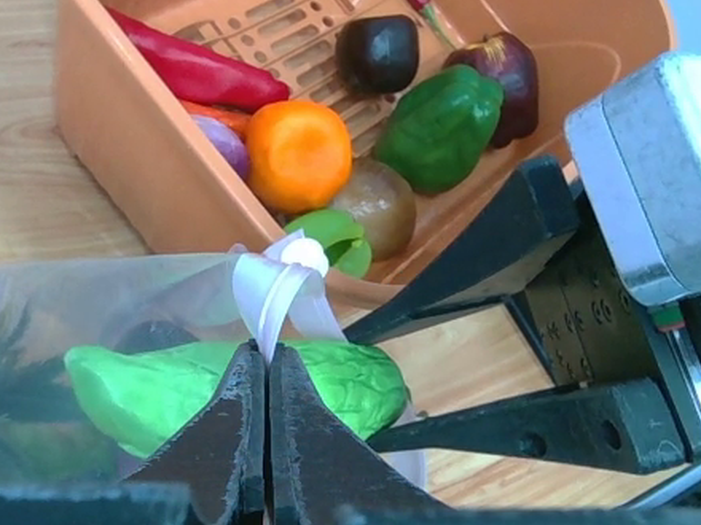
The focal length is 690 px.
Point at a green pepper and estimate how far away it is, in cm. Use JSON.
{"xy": [448, 110], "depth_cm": 46.4}
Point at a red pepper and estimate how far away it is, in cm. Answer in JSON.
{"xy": [214, 81], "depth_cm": 43.7}
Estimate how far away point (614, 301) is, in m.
0.18
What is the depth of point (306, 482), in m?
0.08
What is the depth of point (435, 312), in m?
0.23
